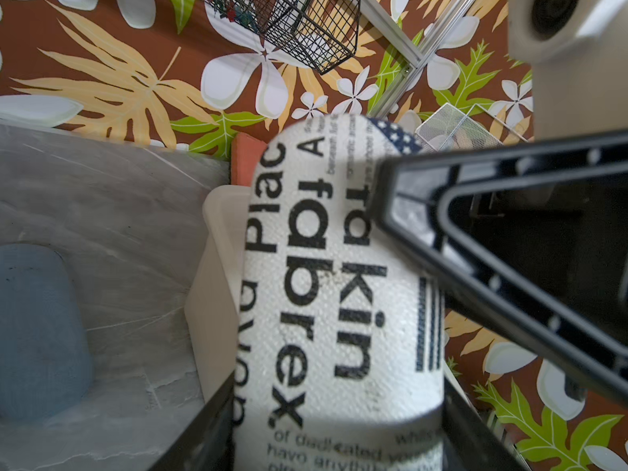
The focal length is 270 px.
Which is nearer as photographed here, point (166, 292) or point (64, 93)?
point (166, 292)

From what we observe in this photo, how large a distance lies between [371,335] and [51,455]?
323 millimetres

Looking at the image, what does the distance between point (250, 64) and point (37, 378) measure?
503 mm

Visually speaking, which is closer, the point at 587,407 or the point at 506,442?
the point at 587,407

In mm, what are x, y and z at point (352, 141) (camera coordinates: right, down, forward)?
(11, -25, 76)

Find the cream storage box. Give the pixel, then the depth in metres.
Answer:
[218,253], 0.233 metres

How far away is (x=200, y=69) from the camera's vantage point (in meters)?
0.48

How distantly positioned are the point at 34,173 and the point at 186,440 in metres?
0.46

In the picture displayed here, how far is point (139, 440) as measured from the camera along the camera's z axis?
0.27 metres

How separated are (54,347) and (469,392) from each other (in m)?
0.77

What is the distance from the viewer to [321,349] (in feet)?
0.23

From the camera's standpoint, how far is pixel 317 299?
0.236 ft

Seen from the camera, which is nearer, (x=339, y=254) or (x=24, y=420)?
(x=339, y=254)

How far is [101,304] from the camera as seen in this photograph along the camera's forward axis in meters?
0.32

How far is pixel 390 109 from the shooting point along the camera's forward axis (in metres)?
0.75

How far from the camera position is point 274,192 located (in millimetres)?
78

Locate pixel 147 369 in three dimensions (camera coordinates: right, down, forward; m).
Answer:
(-0.180, 0.137, 0.310)

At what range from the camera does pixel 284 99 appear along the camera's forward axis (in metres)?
0.60

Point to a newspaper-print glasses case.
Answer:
[326, 286]
